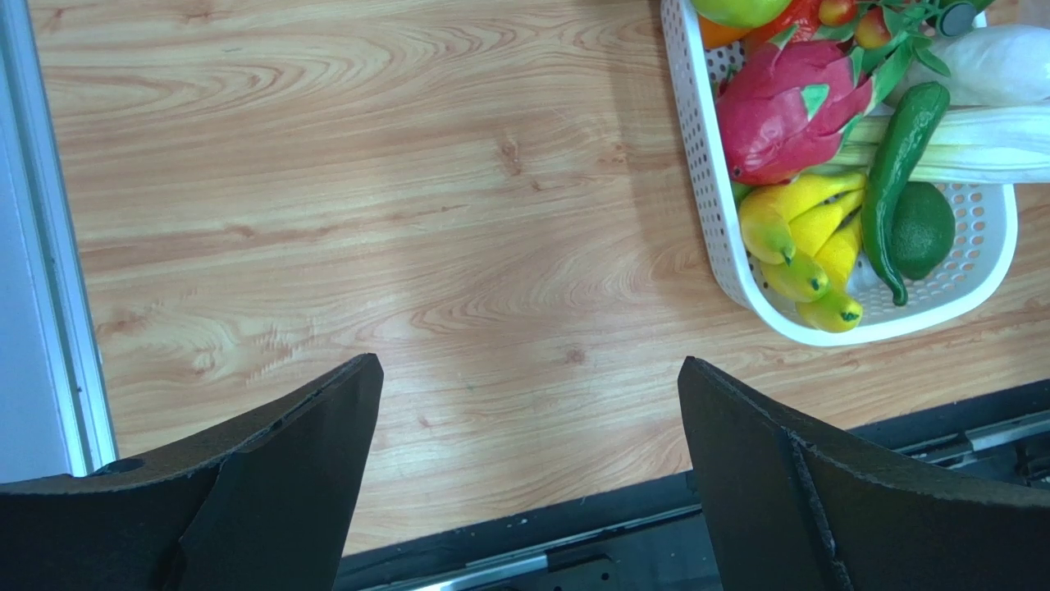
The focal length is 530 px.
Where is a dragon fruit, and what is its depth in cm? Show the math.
Position in the image: (800, 95)
Edge pixels: (731, 178), (841, 49)
Size in the image = √((841 - 731)² + (178 - 49)²) = 170 px
Actual size ≈ 11.2 cm
Distance from the camera = focal length · actual size / size in the image = 530 · 11.2 / 170 = 34.9 cm
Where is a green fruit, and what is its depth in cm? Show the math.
Position in the image: (924, 218)
Edge pixels: (916, 280), (930, 184)
Size in the image = √((930 - 916)² + (280 - 184)²) = 97 px
Actual size ≈ 7.7 cm
Distance from the camera = focal length · actual size / size in the image = 530 · 7.7 / 97 = 42.1 cm
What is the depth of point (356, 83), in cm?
40.9
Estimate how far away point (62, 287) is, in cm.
37.7
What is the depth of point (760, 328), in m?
0.465
